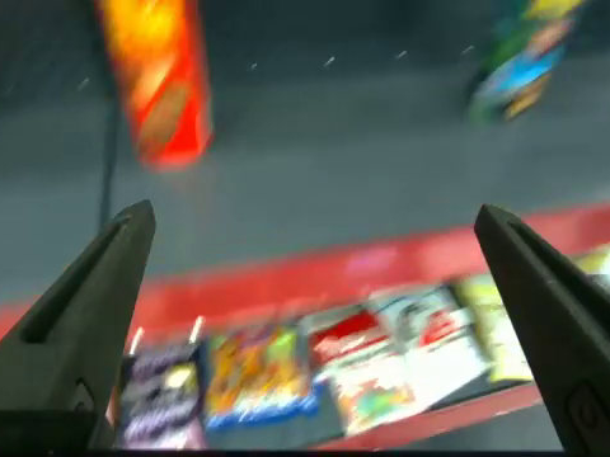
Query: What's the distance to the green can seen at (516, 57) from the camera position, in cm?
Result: about 43.1 cm
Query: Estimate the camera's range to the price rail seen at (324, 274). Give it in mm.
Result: about 300 mm
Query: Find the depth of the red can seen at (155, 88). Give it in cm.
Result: about 33.6 cm
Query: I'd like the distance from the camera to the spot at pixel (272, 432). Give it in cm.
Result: about 58.5 cm
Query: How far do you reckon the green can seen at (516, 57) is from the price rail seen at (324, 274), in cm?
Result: about 31.5 cm
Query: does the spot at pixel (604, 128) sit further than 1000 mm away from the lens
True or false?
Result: false
